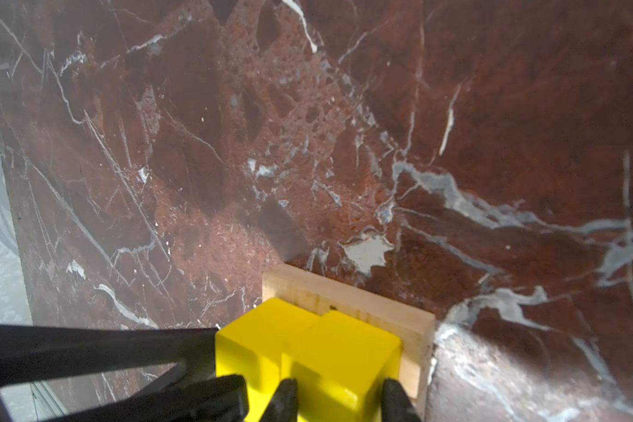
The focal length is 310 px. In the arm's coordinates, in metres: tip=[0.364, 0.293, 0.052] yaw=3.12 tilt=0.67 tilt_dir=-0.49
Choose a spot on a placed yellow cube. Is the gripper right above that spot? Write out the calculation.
Placed yellow cube: pixel (342, 358)
Spot straight below the gripper: (332, 393)
Error right in the picture ≈ 0.001 m
Error up in the picture ≈ 0.009 m
Picture right, in the arm's axes = (cos(yaw), sin(yaw)) = (cos(3.12), sin(3.12)) = (-1.000, 0.022)
Picture up, in the arm's axes = (-sin(yaw), cos(yaw)) = (-0.022, -1.000)
Move = error right · picture right + error up · picture up = 0.001 · (-1.000, 0.022) + 0.009 · (-0.022, -1.000) = (-0.001, -0.009) m
Target = tip + move = (0.364, 0.293) + (-0.001, -0.009) = (0.363, 0.284) m
Length of the move = √((-0.001)² + (-0.009)²) = 0.009 m
Lined up (within 0.02 m)? 0.009 < 0.02, so yes
